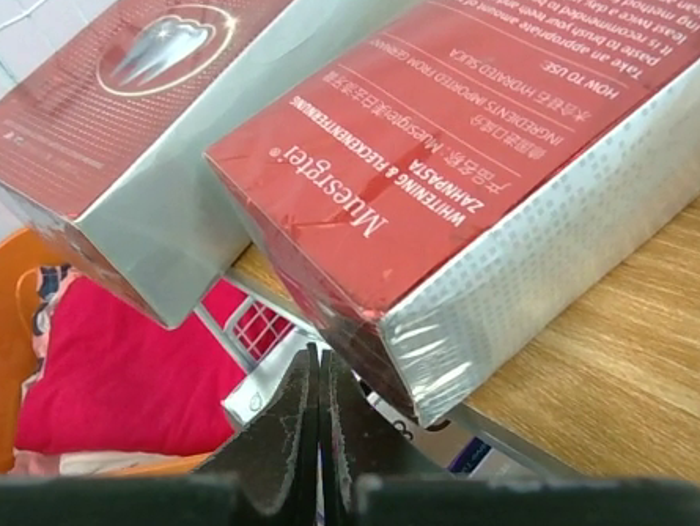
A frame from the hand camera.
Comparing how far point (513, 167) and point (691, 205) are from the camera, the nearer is point (513, 167).
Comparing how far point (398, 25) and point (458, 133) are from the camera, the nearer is point (458, 133).
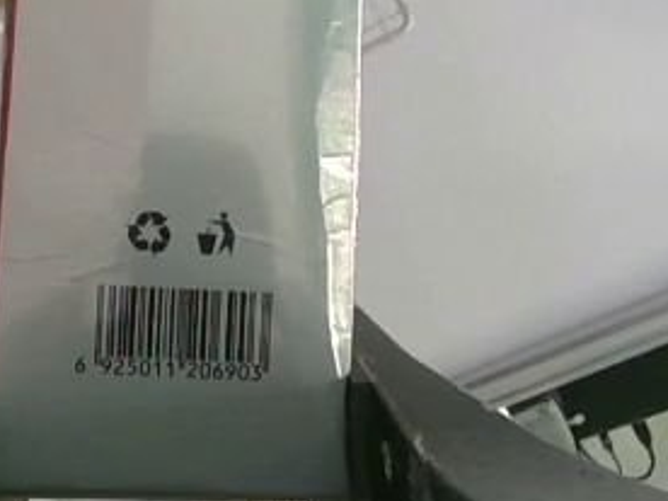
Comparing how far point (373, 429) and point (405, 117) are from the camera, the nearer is point (373, 429).
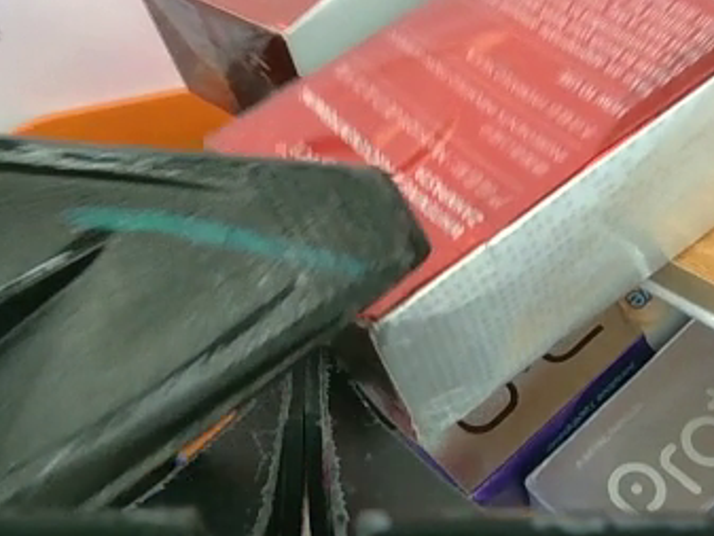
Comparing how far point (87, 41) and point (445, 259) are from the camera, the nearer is point (445, 259).
